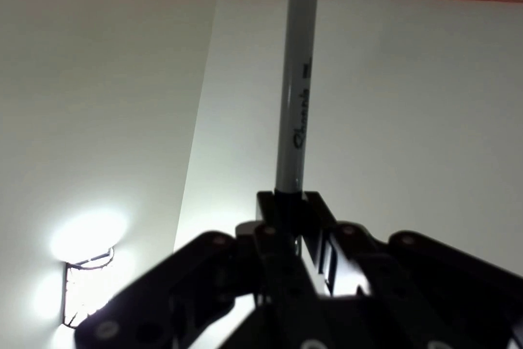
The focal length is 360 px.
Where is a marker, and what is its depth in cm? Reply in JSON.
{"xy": [295, 101], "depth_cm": 14.5}
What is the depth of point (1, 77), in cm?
108.9
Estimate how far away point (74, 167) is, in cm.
137.1
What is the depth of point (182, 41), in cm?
145.1
